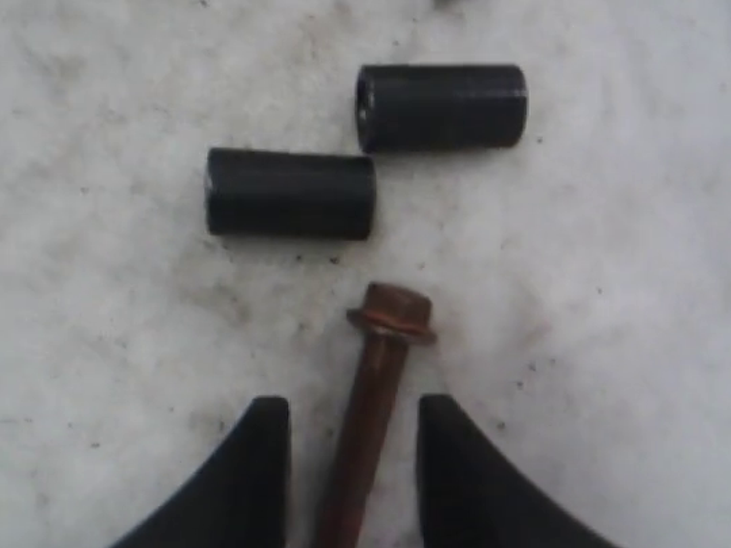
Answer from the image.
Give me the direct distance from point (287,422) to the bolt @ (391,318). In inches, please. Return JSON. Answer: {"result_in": 1.4}
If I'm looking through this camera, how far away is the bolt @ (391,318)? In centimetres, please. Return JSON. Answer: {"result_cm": 13.5}
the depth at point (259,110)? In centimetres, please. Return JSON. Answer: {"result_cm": 14.3}
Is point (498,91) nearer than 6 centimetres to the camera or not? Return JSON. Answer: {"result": false}
